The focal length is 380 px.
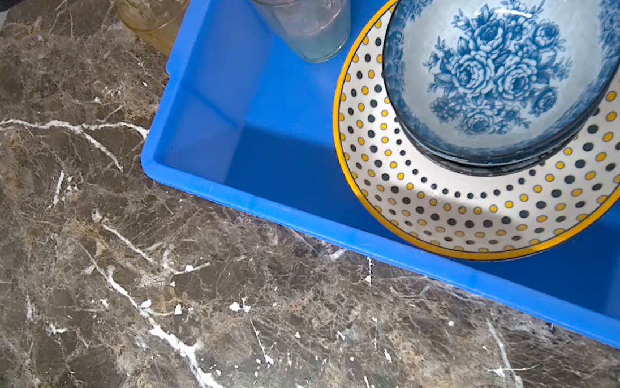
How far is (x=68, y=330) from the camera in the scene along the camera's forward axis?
0.414 meters

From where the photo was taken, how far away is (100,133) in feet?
1.516

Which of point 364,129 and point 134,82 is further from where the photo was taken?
point 134,82

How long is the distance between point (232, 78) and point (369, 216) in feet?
0.565

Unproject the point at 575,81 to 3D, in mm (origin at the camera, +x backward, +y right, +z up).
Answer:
(-204, 143, 56)

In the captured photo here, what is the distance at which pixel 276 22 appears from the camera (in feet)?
1.048

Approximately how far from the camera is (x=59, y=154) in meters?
0.478

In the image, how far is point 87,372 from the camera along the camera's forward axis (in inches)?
15.49

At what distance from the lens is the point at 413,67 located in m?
0.244

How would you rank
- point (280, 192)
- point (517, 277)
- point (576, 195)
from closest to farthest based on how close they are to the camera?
point (576, 195)
point (517, 277)
point (280, 192)

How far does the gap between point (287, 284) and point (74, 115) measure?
13.52 inches

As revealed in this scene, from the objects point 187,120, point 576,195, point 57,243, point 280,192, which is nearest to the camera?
point 576,195

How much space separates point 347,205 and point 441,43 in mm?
141

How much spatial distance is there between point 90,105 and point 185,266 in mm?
239

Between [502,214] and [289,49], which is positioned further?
[289,49]

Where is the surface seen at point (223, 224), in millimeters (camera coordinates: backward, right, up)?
(-380, -85, -30)

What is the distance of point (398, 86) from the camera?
9.12 inches

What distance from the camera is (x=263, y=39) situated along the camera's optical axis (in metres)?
0.390

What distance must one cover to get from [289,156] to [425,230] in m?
0.155

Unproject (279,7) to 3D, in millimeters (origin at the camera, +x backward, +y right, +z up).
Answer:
(-296, -22, 129)

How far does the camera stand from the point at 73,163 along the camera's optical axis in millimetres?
466

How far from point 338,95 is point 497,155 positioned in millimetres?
135

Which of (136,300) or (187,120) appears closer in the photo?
(187,120)
